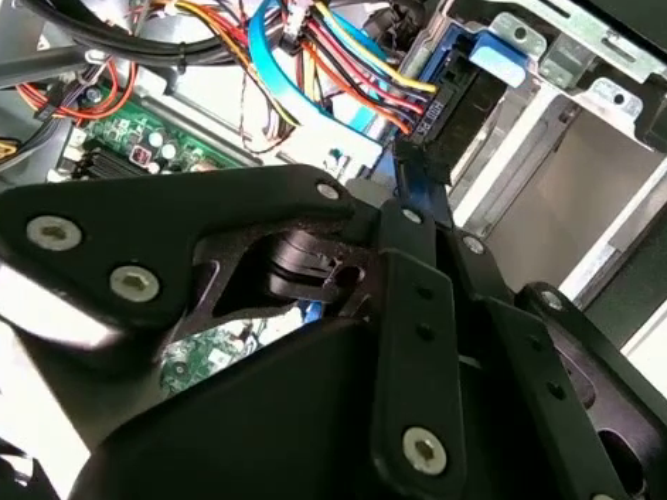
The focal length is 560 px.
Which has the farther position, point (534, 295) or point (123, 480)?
point (534, 295)

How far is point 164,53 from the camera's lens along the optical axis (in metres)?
0.26

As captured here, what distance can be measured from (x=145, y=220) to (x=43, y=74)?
8.97 inches

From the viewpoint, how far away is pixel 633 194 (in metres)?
0.16

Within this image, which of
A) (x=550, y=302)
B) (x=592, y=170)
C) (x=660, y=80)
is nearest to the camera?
(x=550, y=302)

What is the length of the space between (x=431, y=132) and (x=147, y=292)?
4.85 inches

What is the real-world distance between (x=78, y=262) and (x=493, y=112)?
0.14 m

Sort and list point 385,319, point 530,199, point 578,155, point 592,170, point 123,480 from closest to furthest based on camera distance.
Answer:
point 123,480, point 385,319, point 592,170, point 578,155, point 530,199

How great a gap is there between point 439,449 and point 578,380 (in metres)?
0.06

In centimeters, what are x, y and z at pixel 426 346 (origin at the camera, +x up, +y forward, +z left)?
(-1.4, 8.2, -1.4)

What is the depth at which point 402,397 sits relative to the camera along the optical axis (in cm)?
7.1

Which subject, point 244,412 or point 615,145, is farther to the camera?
point 615,145

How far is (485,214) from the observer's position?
33.8cm

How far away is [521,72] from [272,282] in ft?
0.32

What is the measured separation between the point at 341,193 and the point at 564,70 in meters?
0.09

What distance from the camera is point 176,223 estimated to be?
0.08 metres

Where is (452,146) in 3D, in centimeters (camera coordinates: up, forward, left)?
(3.3, 17.6, -3.8)

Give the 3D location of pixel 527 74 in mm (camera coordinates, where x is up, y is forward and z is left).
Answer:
(53, 163, -59)

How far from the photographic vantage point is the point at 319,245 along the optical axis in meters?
0.11

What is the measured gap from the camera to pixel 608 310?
16.9cm

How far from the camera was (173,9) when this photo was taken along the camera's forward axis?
256 millimetres

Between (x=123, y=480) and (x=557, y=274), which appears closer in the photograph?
(x=123, y=480)

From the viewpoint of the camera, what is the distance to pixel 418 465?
63mm
